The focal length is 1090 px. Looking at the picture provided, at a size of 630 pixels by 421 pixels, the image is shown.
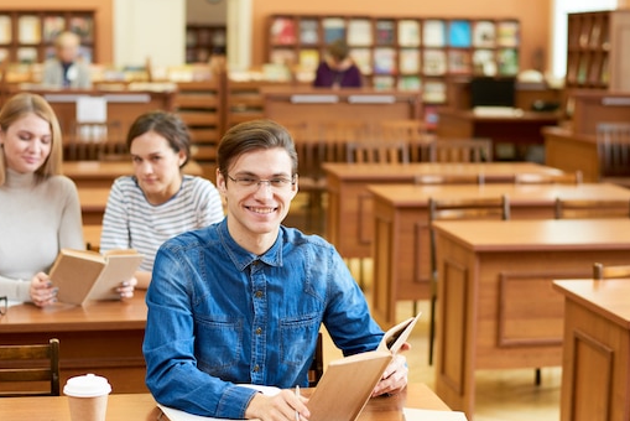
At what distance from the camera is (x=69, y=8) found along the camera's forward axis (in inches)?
543

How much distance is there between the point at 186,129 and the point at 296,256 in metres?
1.54

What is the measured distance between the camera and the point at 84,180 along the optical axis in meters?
6.49

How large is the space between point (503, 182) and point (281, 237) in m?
4.81

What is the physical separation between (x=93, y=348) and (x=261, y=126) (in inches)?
51.8

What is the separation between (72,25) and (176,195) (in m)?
10.6

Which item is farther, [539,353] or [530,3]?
[530,3]

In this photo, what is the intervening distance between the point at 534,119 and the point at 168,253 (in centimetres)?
1122

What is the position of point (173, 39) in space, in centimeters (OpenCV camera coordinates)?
(-189, -229, 1458)

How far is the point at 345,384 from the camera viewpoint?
2.02 m

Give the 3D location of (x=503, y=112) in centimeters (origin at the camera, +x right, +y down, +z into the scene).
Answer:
(223, -117, 1302)

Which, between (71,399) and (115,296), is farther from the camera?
(115,296)

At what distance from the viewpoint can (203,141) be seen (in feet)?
38.3

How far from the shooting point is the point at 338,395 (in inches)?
80.6

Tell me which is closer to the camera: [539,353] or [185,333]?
[185,333]

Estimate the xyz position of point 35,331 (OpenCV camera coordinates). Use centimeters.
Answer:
(-80, 35, 311)

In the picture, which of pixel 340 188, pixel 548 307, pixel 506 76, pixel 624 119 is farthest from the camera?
pixel 506 76

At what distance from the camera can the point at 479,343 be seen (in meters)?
4.51

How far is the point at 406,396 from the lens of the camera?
2.35 meters

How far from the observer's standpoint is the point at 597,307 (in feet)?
10.5

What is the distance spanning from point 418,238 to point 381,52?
30.2 feet

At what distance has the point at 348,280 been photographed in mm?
2401

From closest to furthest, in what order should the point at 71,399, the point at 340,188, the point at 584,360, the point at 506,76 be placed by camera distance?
the point at 71,399 → the point at 584,360 → the point at 340,188 → the point at 506,76
